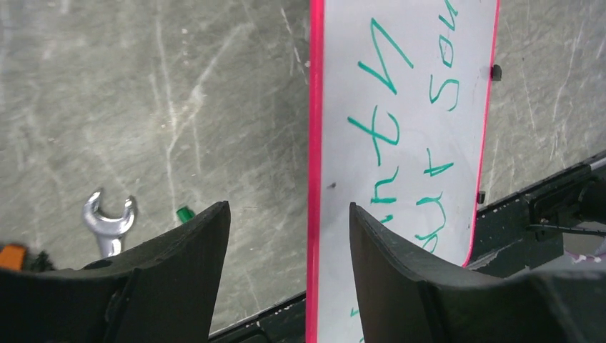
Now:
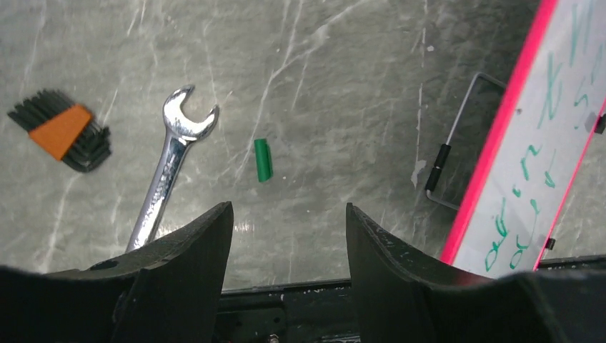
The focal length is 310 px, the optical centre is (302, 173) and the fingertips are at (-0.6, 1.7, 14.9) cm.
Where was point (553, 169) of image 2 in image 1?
[437, 162]
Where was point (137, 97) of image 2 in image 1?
[57, 217]
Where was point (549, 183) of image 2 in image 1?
[441, 169]
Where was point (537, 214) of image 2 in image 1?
[439, 203]
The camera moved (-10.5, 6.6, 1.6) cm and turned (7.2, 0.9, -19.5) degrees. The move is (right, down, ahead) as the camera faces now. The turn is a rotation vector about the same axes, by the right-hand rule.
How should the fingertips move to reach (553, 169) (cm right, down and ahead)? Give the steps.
In image 1: (437, 162)
Lens distortion: small
With the camera's turn undone = (437, 162) rotated by (-7.2, -0.9, 19.5) degrees = (422, 246)
Shift in x = 422 - 553 = -131 px
Pixels from centre = 422 - 302 = 120 px
Depth = (focal length · move right - pixels from centre · move ahead) / shift = (310 · (-10.5) - 120 · 1.6) / (-131) = (-3255 - 192) / (-131) = -3447 / (-131) = 26.3 cm
Right of the camera ≈ 21.7 cm
Down from the camera ≈ -0.3 cm
From the fingertips = (right, down, depth) - fingertips = (21.7, -0.3, 26.3) - (-0.6, 1.7, 14.9) = (22.3, -2.0, 11.4) cm
Between the fingers? no
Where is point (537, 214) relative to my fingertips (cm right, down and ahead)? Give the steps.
In image 1: (439, 203)
Lens distortion: small
With the camera's turn undone = (439, 203) rotated by (-7.2, -0.9, 19.5) degrees = (412, 287)
Shift in x = 412 - 537 = -125 px
Pixels from centre = 412 - 302 = 110 px
Depth = (focal length · move right - pixels from centre · move ahead) / shift = (310 · (-10.5) - 110 · 1.6) / (-125) = (-3255 - 176) / (-125) = -3431 / (-125) = 27.4 cm
Right of the camera ≈ 21.1 cm
Down from the camera ≈ 3.7 cm
From the fingertips = (right, down, depth) - fingertips = (21.1, 3.7, 27.4) - (-0.6, 1.7, 14.9) = (21.7, 2.0, 12.5) cm
Between the fingers? no
